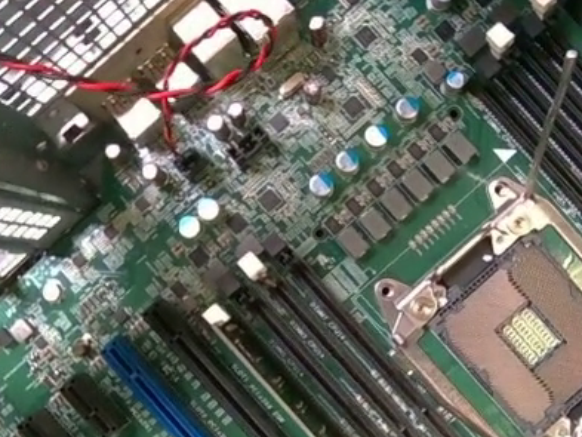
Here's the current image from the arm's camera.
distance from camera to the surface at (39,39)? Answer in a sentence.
Its depth is about 16.1 cm.

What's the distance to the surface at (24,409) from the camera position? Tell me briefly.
Roughly 21.8 cm from the viewpoint.

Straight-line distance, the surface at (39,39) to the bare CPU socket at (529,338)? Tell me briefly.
Best guess: 18.5 cm.

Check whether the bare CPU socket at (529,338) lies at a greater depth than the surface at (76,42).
Yes.

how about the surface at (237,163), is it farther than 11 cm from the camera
Yes.

